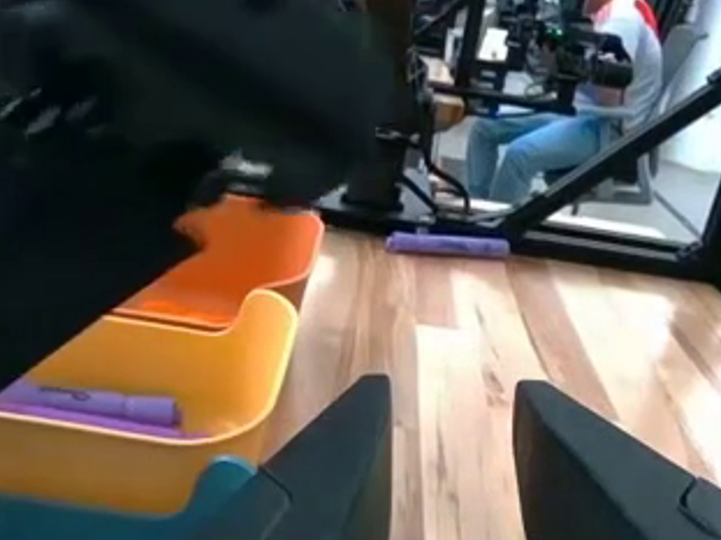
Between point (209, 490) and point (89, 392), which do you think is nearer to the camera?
point (209, 490)

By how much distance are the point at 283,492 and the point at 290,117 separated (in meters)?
0.087

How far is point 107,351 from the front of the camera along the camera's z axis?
0.407 metres

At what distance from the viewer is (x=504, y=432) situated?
463 mm

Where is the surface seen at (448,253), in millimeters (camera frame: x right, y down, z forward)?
(89, -16, 752)

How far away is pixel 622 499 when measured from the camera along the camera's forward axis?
6.8cm

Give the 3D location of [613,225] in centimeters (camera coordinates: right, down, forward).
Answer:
(28.5, -4.9, 83.1)

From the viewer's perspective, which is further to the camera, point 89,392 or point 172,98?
point 89,392

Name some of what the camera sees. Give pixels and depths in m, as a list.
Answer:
- purple marker (82, 404): 0.374 m

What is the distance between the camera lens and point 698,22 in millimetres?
3474

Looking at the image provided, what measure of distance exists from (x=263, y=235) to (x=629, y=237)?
1.477ft

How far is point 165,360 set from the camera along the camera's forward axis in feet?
1.335

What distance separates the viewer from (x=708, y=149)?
0.833 m

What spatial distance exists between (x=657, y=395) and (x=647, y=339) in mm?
105

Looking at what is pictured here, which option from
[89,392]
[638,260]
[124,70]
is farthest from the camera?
[638,260]

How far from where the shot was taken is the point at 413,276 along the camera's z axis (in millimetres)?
693

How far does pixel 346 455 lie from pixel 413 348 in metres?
0.481

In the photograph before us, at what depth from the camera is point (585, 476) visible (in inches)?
2.96
